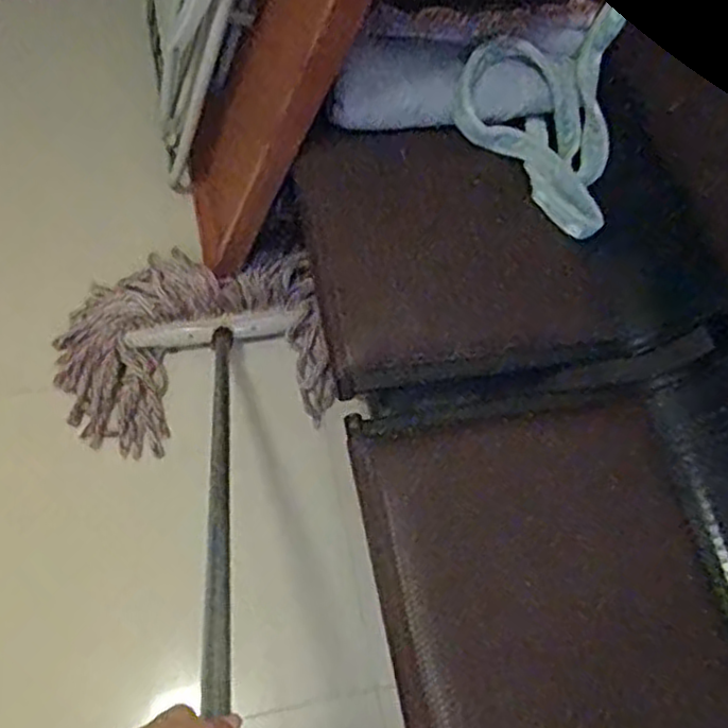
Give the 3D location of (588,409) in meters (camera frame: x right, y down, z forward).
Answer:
(0.330, 0.066, 1.133)

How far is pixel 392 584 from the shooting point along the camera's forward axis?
95.2 cm

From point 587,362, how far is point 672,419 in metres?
0.15

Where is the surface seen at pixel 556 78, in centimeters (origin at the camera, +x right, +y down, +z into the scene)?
(32.4, -48.2, 129.7)

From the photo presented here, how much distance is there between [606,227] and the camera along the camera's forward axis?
1.25 meters

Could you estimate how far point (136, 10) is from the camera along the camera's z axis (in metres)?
1.82

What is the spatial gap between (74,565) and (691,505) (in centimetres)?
100.8

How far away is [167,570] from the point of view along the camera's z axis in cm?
134.1

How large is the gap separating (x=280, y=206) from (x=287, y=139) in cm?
28.7

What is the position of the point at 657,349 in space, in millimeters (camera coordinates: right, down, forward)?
(437, -21, 1146)

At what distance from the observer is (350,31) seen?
1.04 m

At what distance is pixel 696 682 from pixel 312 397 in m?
0.80

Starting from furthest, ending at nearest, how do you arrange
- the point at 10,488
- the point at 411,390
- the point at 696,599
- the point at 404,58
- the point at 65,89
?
the point at 65,89, the point at 10,488, the point at 404,58, the point at 411,390, the point at 696,599

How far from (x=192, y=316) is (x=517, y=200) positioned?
64.6 cm

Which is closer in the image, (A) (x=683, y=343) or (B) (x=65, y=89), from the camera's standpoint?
(A) (x=683, y=343)

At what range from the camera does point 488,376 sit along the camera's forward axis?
113.3cm

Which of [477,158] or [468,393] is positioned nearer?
[468,393]

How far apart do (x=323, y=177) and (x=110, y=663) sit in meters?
0.92

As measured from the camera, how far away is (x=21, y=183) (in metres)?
1.87

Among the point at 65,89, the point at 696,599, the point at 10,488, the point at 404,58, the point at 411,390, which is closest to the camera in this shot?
the point at 696,599

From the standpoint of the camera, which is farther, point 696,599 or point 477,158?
point 477,158

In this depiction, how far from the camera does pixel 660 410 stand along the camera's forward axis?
3.673 ft

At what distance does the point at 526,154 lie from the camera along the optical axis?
4.236 ft
